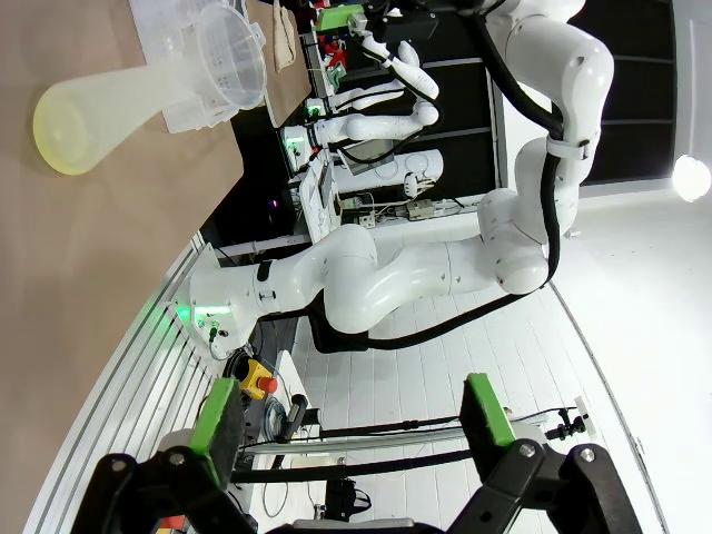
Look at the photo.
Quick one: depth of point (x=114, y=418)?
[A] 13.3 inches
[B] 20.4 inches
B
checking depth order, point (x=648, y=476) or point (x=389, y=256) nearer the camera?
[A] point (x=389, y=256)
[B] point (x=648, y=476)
B
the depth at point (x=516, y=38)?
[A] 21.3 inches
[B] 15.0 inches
B
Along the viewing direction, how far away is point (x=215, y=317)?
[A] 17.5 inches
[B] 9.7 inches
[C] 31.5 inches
C
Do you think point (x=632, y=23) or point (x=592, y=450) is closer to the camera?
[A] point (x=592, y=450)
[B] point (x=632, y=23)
A
